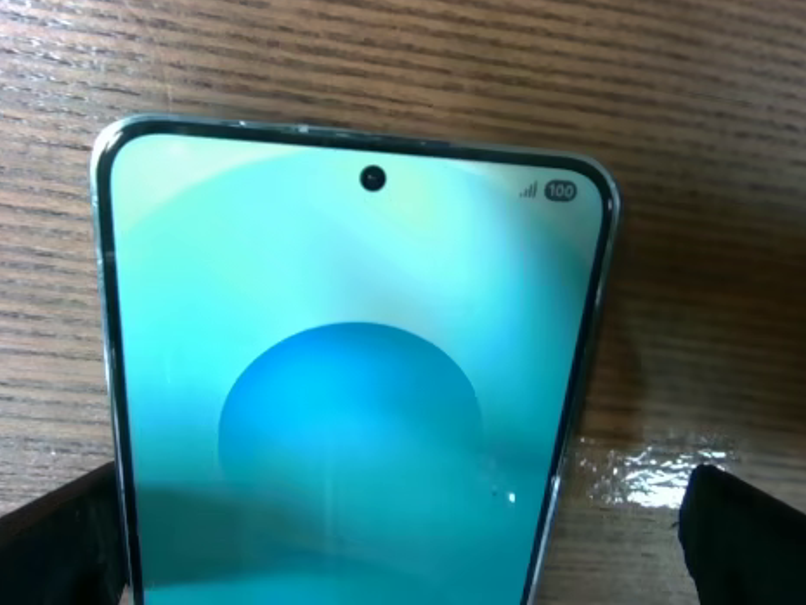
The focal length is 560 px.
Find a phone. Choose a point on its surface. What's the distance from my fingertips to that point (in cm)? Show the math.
Where the fingertips would meet: at (414, 493), depth ~ 9.5 cm
Phone: at (352, 274), depth ~ 8.2 cm
Ahead = object depth - fingertip depth = 8.2 - 9.5 = -1.3 cm
Right of the fingertips ~ -0.9 cm
Down from the fingertips ~ -3.7 cm
Straight-line distance = sqrt(ahead**2 + right**2 + down**2) = sqrt((-1.3)**2 + (-0.9)**2 + (-3.7)**2) = 4.0 cm
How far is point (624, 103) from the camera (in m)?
0.084
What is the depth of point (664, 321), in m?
0.097
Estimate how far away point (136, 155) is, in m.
0.074
